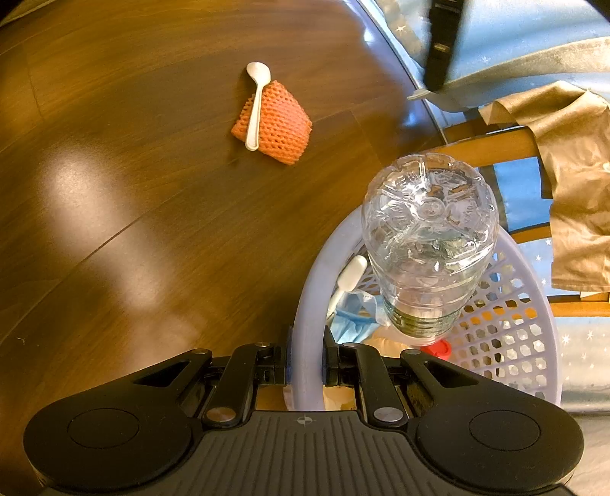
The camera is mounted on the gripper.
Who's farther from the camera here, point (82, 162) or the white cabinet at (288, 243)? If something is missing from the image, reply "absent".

absent

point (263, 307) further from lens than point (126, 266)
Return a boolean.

True

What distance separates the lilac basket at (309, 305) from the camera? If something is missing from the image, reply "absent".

It's roughly 115 mm from the lens.

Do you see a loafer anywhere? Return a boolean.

False

